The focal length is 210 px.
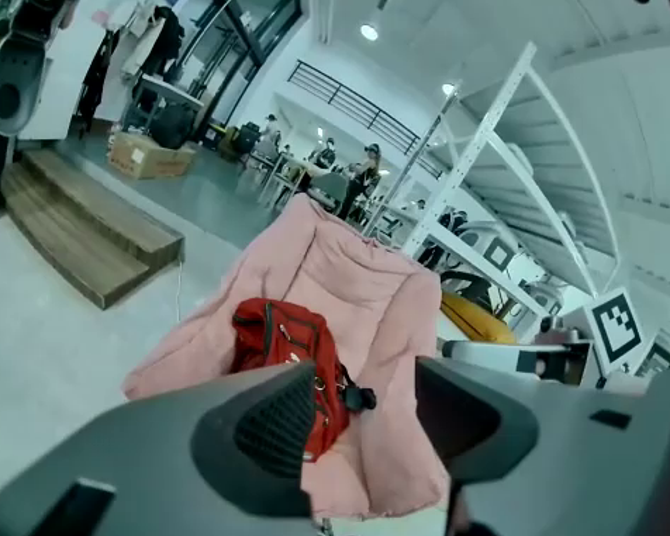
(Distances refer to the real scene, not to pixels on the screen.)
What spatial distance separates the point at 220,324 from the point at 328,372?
26.5cm

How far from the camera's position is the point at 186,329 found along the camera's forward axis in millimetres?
357

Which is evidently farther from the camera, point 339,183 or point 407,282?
point 339,183

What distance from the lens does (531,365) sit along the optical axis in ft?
0.405

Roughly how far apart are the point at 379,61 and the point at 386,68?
287mm

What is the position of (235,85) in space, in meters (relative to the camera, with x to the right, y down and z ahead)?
(-2.383, -4.050, 3.674)

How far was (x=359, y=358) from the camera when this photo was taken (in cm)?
66.0

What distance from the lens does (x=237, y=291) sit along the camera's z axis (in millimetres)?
491

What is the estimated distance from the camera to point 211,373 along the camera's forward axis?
35.3 centimetres

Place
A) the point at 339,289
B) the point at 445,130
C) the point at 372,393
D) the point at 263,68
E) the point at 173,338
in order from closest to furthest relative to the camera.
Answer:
the point at 173,338 < the point at 372,393 < the point at 339,289 < the point at 445,130 < the point at 263,68

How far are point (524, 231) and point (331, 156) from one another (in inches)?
146.56

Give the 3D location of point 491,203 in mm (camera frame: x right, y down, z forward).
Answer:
(1036, -424, 1143)

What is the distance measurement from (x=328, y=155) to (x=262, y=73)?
291.7cm

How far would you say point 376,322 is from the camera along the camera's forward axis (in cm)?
70.3

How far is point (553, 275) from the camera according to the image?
1430mm

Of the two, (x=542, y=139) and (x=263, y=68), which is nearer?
(x=542, y=139)

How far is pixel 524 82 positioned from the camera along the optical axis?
19.74 inches

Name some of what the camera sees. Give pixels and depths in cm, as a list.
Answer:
- backpack (279,346): 41.9 cm
